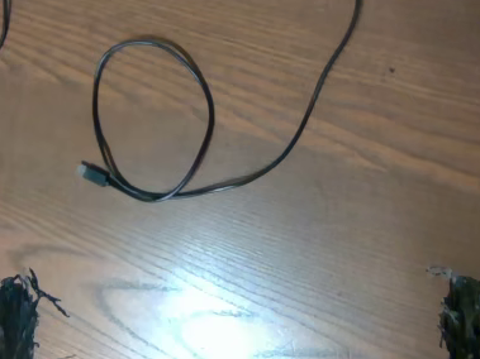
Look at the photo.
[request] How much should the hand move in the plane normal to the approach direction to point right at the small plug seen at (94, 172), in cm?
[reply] 15.5cm left, 12.6cm down.
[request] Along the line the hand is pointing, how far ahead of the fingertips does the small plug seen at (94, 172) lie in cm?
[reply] 34.8cm.
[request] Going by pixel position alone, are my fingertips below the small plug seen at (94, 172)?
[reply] Yes.
